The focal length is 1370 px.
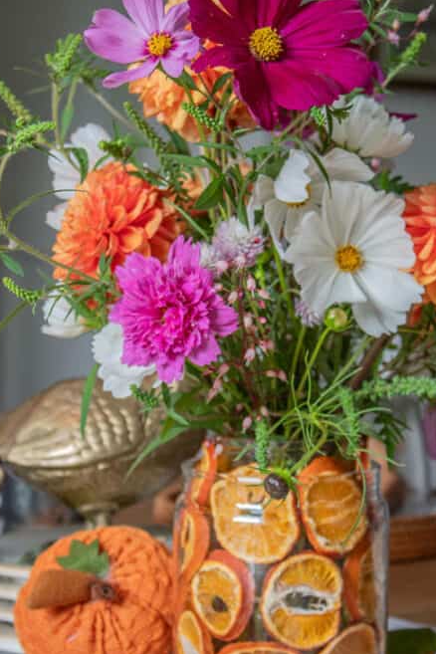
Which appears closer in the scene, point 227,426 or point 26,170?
point 227,426

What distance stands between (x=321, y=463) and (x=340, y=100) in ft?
0.70

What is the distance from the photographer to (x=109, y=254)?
0.78 m

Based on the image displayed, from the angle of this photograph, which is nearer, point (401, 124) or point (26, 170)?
point (401, 124)

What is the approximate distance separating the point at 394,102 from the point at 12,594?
7.26 ft

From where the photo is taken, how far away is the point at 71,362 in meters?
3.20

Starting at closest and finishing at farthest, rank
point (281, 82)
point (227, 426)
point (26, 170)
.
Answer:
1. point (281, 82)
2. point (227, 426)
3. point (26, 170)

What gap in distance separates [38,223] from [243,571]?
2470mm

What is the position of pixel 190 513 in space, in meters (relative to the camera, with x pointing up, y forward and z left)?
(-0.11, 0.83, 0.02)

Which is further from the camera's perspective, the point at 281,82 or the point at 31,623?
the point at 31,623

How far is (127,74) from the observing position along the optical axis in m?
0.74

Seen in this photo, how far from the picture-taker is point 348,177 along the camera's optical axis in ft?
2.54

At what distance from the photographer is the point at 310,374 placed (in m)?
0.79

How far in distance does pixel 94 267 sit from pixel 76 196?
0.05 m

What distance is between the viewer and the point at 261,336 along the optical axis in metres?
0.76

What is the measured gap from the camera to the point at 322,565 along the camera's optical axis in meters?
0.80

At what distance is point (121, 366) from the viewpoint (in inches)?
29.6

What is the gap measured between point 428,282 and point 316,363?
3.9 inches

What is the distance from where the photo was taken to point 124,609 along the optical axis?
2.82ft

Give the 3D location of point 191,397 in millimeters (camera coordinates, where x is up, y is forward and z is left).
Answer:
(-42, 814, 16)

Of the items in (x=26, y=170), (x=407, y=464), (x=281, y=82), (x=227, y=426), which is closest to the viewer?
(x=281, y=82)

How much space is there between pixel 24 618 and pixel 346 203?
34 centimetres

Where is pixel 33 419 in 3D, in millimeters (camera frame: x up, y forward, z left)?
(-70, 1051, 140)
